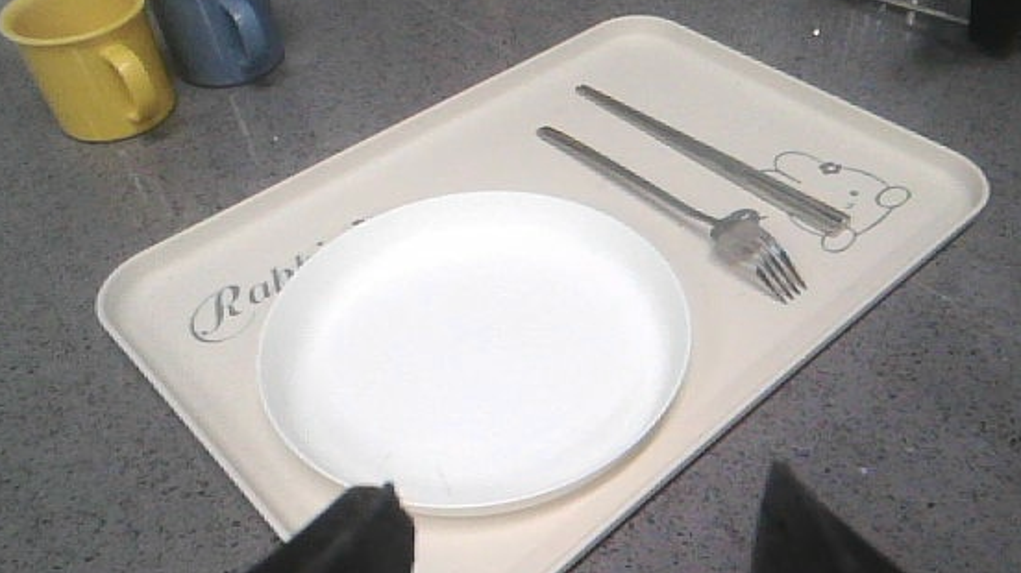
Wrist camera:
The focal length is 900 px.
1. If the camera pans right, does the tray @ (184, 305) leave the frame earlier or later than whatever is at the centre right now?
earlier
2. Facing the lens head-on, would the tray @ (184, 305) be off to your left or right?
right
